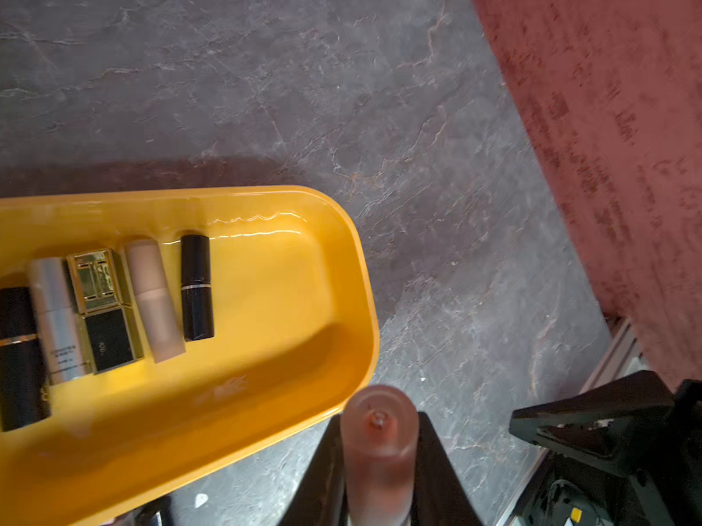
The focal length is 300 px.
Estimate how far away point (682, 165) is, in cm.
43.5
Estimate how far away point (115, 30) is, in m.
0.249
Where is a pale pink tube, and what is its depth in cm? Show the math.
Position in the image: (378, 424)
Endpoints: (343, 455), (415, 455)
Apparent span = 415 − 343 = 72 px
Actual span ≈ 1.7 cm
Depth = focal length × actual span / apparent span = 300 × 1.7 / 72 = 7.1 cm
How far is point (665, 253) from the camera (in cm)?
49.0
